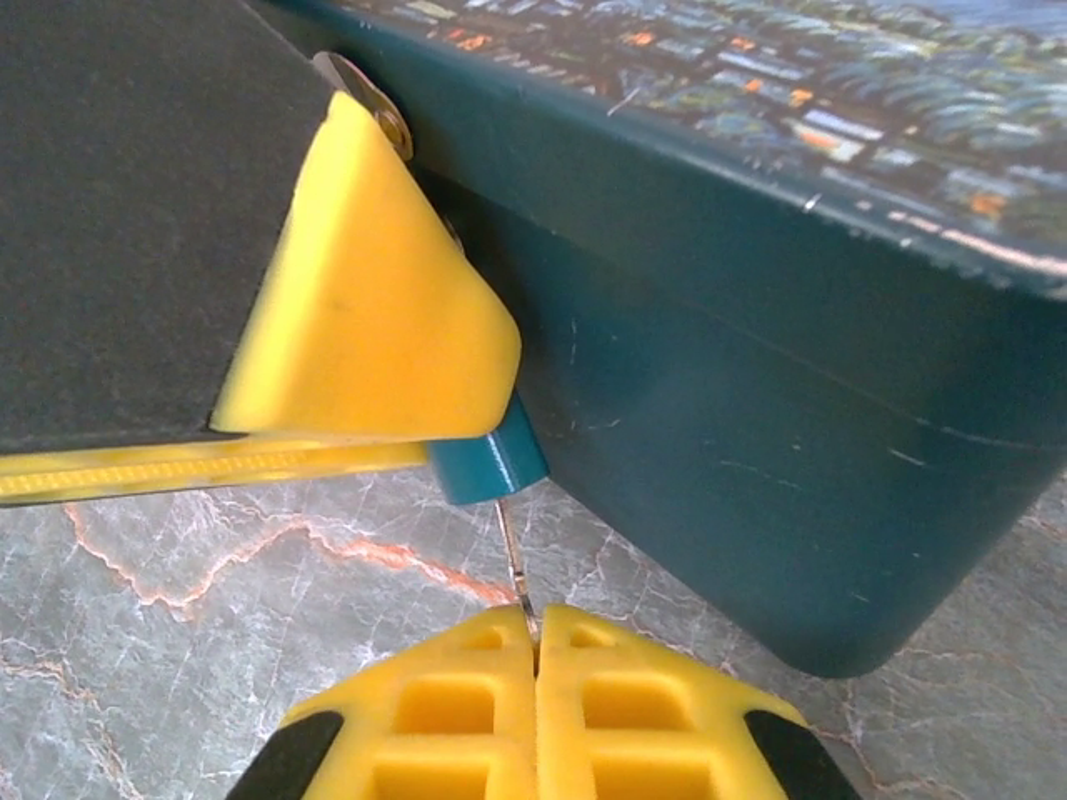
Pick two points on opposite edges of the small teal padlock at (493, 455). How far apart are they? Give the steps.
Physical span ≈ 1.5 cm
Edges: (441, 484), (535, 433)
Span in the image = √((535 − 441)² + (484 − 433)²) = 107 px
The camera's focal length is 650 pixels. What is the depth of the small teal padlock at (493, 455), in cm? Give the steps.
Depth = focal length × physical span ÷ span in the image = 650 × 1.5 ÷ 107 = 9.1 cm
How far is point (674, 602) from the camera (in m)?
0.146
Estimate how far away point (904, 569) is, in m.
0.076
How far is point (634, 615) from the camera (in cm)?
14.7
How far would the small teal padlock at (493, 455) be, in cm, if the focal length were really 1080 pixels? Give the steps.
Depth = focal length × physical span ÷ span in the image = 1080 × 1.5 ÷ 107 = 15.1 cm
